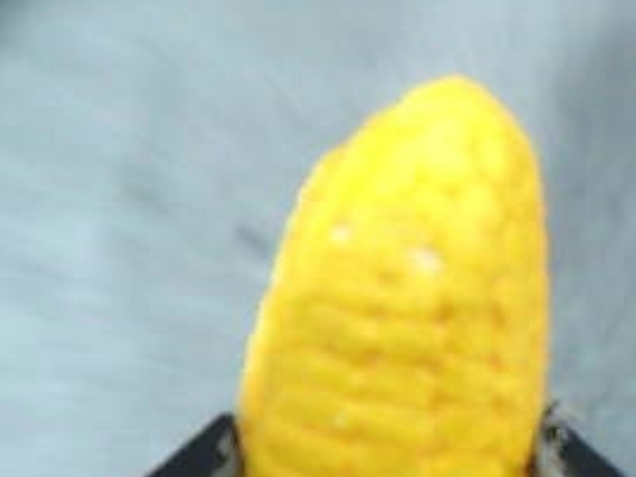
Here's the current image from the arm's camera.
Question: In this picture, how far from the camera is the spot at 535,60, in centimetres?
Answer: About 20.8 centimetres

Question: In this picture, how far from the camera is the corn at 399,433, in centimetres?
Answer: About 10.9 centimetres

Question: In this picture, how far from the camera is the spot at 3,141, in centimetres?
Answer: About 23.2 centimetres

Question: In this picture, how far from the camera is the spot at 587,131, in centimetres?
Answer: About 20.6 centimetres

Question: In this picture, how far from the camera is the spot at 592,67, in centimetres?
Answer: About 20.6 centimetres

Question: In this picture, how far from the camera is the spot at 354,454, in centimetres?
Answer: About 11.0 centimetres

